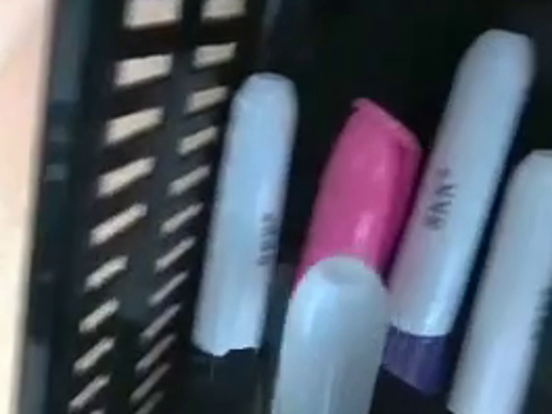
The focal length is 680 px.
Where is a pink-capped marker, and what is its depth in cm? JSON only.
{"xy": [362, 201], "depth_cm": 10.9}
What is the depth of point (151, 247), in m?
0.11
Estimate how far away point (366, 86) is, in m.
0.12
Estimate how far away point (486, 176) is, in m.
0.11
